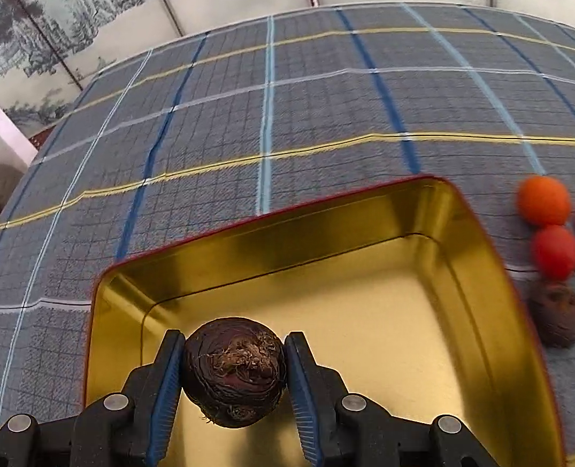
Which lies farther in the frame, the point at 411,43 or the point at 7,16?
the point at 7,16

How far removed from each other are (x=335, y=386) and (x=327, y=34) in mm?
391

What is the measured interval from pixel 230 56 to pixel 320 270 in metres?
0.31

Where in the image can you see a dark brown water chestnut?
[234, 370]

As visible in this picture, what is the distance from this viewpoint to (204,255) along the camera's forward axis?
0.15m

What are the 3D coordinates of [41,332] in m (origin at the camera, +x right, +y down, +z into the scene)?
(-0.179, 0.072, 0.184)

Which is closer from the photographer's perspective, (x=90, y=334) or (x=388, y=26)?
(x=90, y=334)

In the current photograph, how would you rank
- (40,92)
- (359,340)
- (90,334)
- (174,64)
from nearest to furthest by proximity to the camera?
1. (90,334)
2. (359,340)
3. (174,64)
4. (40,92)

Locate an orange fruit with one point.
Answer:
[544,201]

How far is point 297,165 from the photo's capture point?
224mm

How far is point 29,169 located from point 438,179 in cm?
46.5

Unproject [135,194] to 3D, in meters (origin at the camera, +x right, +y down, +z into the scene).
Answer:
(-0.122, -0.033, 0.245)

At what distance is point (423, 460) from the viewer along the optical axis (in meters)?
0.06

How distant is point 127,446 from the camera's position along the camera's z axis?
0.06 meters

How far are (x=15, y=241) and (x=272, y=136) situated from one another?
28.0 cm

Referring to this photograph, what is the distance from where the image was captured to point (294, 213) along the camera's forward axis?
0.14m

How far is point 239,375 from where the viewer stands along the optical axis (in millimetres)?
94

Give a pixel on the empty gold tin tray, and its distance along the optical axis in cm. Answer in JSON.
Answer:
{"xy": [472, 234], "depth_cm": 12.4}

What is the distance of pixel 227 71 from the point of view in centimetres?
33.7

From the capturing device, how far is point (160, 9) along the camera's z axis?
825 mm
